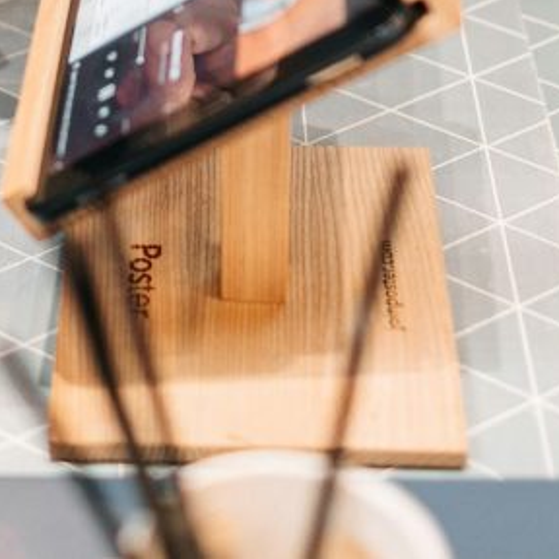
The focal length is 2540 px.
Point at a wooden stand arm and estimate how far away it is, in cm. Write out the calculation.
Pixel: (255, 210)
Endpoints: (253, 301), (261, 119)
Apparent span = √((261 - 253)² + (301 - 119)²) = 182 px
Actual span ≈ 8.1 cm
Depth = focal length × actual span / apparent span = 2540 × 8.1 / 182 = 113.0 cm
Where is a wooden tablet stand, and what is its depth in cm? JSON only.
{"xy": [270, 251], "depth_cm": 113.3}
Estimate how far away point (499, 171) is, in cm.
125.9
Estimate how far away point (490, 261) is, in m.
1.198
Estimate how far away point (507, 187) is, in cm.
124.7
